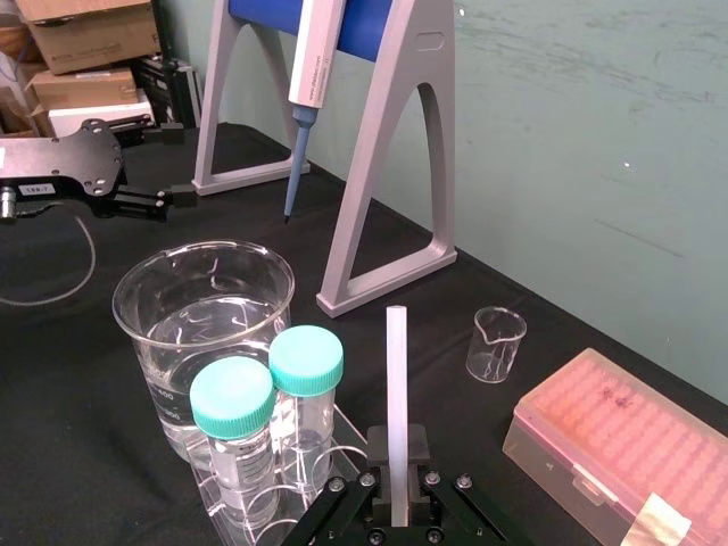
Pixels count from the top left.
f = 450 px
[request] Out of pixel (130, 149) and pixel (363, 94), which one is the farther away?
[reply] pixel (363, 94)
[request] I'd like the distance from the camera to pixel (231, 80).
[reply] 54.6 inches
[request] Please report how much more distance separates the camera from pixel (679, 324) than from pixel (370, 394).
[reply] 10.4 inches
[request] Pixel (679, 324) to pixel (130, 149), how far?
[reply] 32.9 inches
